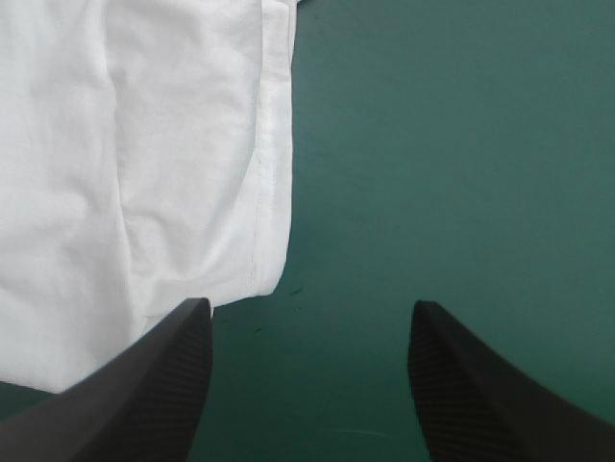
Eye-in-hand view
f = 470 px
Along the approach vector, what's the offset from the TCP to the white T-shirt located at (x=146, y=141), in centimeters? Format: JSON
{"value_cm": 15}

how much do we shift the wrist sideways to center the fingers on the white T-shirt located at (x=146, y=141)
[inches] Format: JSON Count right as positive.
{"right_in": -3}

